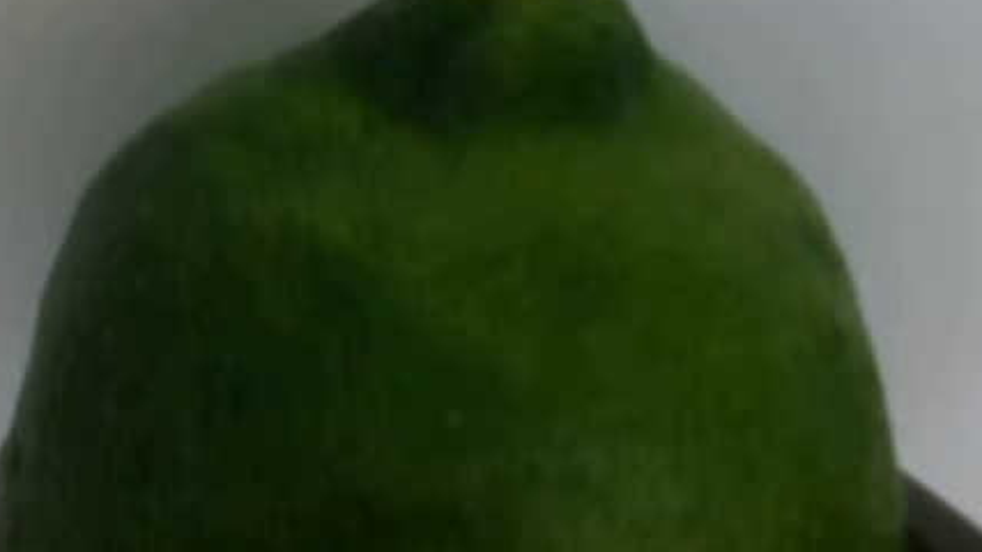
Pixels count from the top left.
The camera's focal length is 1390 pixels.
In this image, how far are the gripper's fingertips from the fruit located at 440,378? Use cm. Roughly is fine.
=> 6
